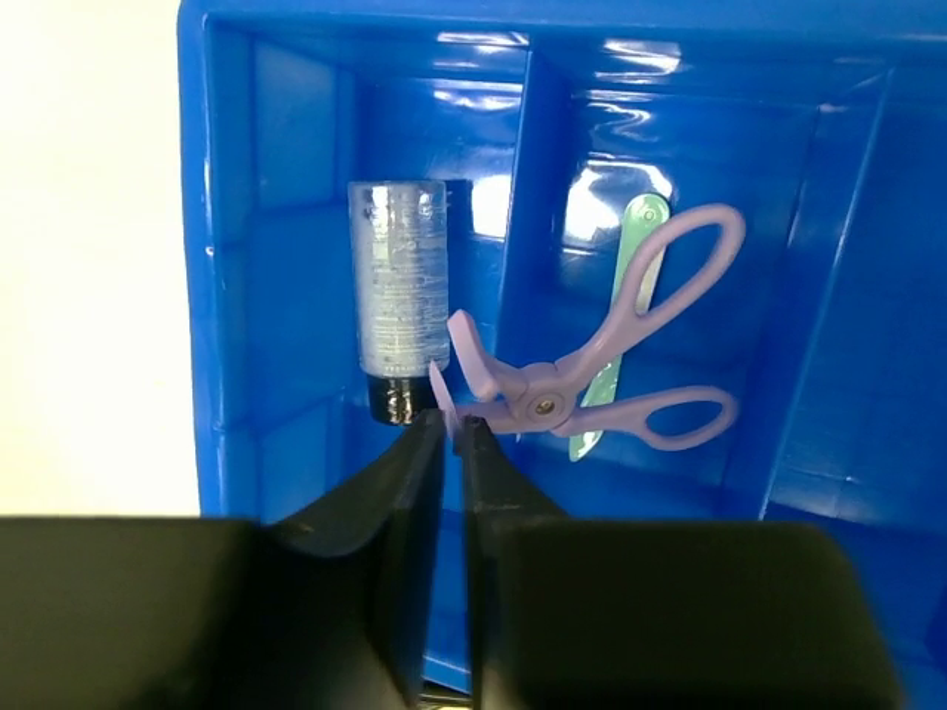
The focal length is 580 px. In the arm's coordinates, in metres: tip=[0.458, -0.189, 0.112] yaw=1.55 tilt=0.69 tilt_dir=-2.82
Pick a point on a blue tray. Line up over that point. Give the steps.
Blue tray: pixel (793, 111)
Spot straight below the gripper: (510, 361)
Offset right in the image ≈ 0.088 m
Offset up in the image ≈ 0.086 m
Image right, in the arm's axes = (cos(yaw), sin(yaw)) = (cos(1.55), sin(1.55)) = (0.021, 1.000)
Image up, in the arm's axes = (-sin(yaw), cos(yaw)) = (-1.000, 0.021)
Move = offset right × image right + offset up × image up = 0.088 × (0.021, 1.000) + 0.086 × (-1.000, 0.021) = (-0.084, 0.090) m
Target = tip + move = (0.458, -0.189) + (-0.084, 0.090) = (0.374, -0.099) m
Length of the move = √((-0.084)² + 0.090²) = 0.123 m
Lined up before the move (within 0.02 m)? 0.123 ≥ 0.02, so no
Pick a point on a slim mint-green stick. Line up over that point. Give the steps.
Slim mint-green stick: pixel (645, 213)
Spot straight below the gripper: (510, 361)
Offset right in the image ≈ 0.045 m
Offset up in the image ≈ 0.054 m
Image right, in the arm's axes = (cos(yaw), sin(yaw)) = (cos(1.55), sin(1.55)) = (0.021, 1.000)
Image up, in the arm's axes = (-sin(yaw), cos(yaw)) = (-1.000, 0.021)
Move = offset right × image right + offset up × image up = 0.045 × (0.021, 1.000) + 0.054 × (-1.000, 0.021) = (-0.053, 0.046) m
Target = tip + move = (0.458, -0.189) + (-0.053, 0.046) = (0.405, -0.143) m
Length of the move = √((-0.053)² + 0.046²) = 0.070 m
Lined up before the move (within 0.02 m)? 0.070 ≥ 0.02, so no
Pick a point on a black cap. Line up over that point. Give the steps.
Black cap: pixel (395, 398)
Spot straight below the gripper: (510, 361)
Offset right in the image ≈ -0.042 m
Offset up in the image ≈ -0.015 m
Image right, in the arm's axes = (cos(yaw), sin(yaw)) = (cos(1.55), sin(1.55)) = (0.021, 1.000)
Image up, in the arm's axes = (-sin(yaw), cos(yaw)) = (-1.000, 0.021)
Move = offset right × image right + offset up × image up = -0.042 × (0.021, 1.000) + (-0.015) × (-1.000, 0.021) = (0.014, -0.042) m
Target = tip + move = (0.458, -0.189) + (0.014, -0.042) = (0.472, -0.231) m
Length of the move = √(0.014² + (-0.042)²) = 0.044 m
Lined up before the move (within 0.02 m)? 0.044 ≥ 0.02, so no
